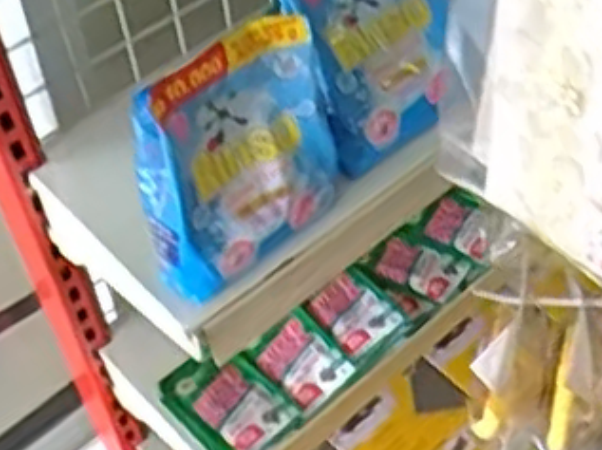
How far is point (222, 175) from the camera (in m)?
0.715
